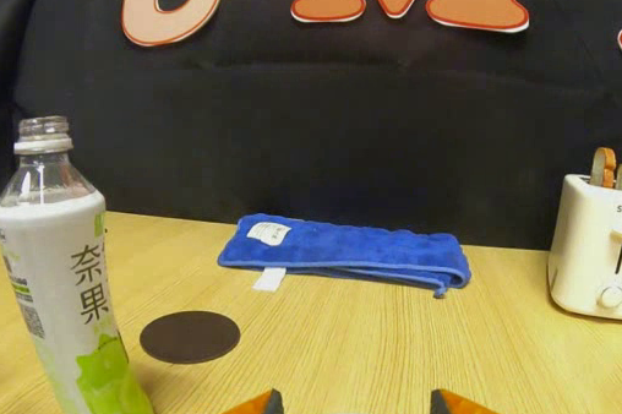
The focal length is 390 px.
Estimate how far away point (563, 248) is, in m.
0.42
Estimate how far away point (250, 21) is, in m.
0.59
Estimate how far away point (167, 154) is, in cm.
70.7
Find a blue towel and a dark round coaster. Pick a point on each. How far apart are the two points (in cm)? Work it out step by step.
Blue towel: at (345, 251), depth ~ 53.0 cm
Dark round coaster: at (187, 337), depth ~ 31.8 cm
Offset in the image plane ~ 15.8 cm
Depth offset = 53.0 - 31.8 = 21.2 cm
Straight-line distance = sqrt(offset in the image plane**2 + depth offset**2) = sqrt(15.8**2 + 21.2**2) = 26.4 cm
